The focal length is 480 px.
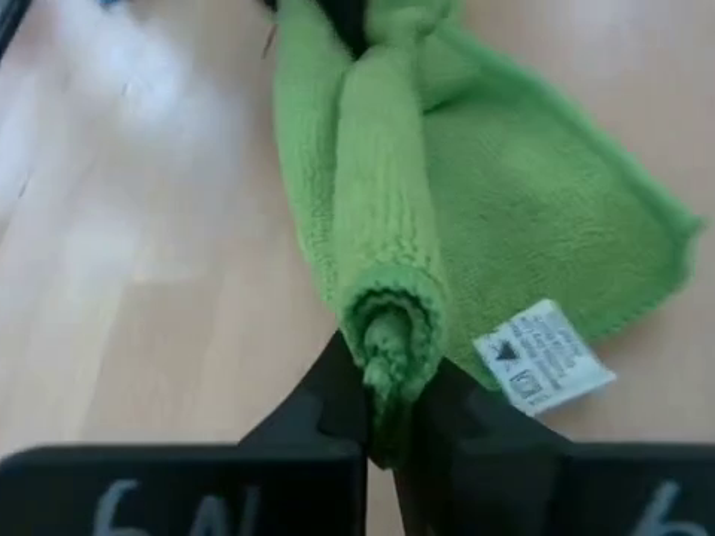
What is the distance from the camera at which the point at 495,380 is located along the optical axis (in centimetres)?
11.5

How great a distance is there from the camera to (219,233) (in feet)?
0.589

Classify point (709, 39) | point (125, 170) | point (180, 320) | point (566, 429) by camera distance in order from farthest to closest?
point (125, 170) → point (180, 320) → point (709, 39) → point (566, 429)

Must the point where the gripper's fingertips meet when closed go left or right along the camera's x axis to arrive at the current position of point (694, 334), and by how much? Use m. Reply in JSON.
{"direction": "right", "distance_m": 0.073}

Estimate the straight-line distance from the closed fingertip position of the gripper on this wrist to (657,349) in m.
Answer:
0.066

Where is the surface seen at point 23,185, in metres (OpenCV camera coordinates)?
(-0.175, -0.043, 0.243)

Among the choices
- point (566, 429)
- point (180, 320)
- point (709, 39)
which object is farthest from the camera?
point (180, 320)

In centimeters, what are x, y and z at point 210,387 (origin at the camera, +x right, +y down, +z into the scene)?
(-4.8, 3.9, 15.6)

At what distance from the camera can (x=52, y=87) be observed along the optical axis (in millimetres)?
271

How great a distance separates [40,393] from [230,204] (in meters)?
0.105

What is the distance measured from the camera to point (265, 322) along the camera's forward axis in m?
0.157

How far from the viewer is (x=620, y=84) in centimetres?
14.5

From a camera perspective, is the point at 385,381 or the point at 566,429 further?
the point at 566,429

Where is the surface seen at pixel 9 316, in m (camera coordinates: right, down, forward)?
(-0.156, 0.022, 0.208)

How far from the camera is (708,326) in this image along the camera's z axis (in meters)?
0.114

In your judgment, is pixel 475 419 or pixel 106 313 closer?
pixel 475 419

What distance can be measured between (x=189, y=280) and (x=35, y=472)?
14.9 centimetres

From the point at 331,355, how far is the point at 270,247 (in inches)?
3.53

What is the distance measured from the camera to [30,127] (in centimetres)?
26.3

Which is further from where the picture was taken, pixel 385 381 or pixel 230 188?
pixel 230 188

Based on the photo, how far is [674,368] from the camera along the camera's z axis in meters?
0.114

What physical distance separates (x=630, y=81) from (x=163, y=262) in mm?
169

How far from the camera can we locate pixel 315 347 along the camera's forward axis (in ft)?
0.484

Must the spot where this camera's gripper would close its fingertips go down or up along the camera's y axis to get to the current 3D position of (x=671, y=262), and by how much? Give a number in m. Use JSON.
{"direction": "up", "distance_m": 0.020}

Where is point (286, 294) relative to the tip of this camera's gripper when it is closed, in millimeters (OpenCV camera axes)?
(-28, -10, 49)

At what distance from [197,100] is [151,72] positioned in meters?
0.045

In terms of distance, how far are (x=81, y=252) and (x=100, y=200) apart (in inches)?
1.02
